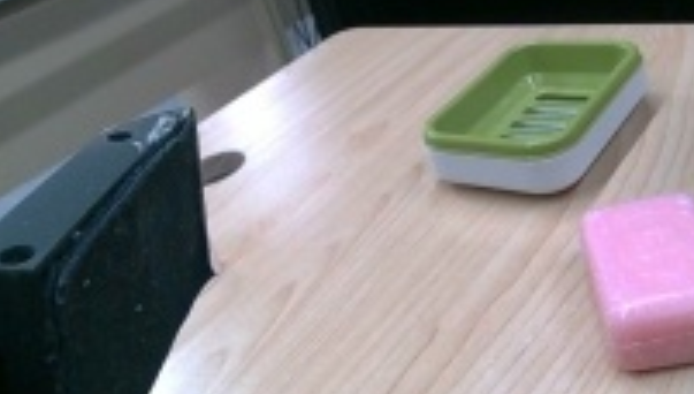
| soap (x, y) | <668, 281> |
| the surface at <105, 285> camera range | 7.6 centimetres |
